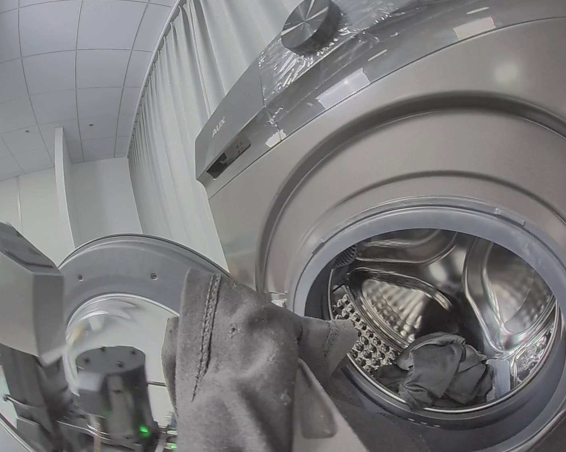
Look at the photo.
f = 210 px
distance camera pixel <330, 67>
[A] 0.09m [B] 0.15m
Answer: B
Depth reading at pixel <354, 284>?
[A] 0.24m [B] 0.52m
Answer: B
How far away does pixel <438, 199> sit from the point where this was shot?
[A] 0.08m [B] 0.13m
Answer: B
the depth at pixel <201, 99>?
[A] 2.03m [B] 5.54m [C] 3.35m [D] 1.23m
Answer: D
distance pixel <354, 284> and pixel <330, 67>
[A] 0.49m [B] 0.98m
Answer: A
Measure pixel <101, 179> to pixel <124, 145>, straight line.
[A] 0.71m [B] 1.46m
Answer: A
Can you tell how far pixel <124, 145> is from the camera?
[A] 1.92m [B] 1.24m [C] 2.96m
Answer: C
